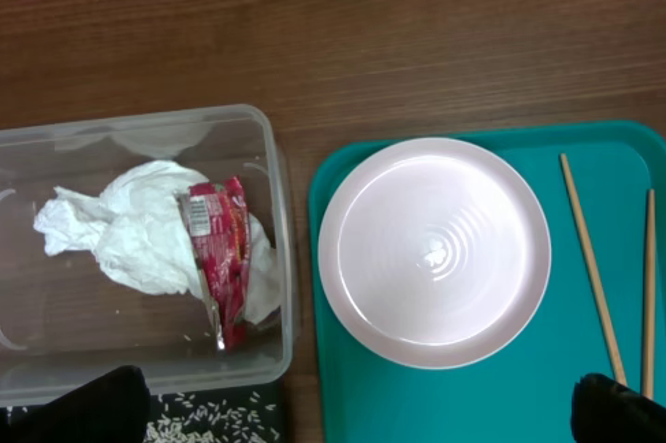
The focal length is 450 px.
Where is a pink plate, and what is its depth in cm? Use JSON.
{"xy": [435, 253], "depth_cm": 37.8}
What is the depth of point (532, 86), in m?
0.385
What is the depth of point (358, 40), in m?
0.395
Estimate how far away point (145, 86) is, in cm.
40.4
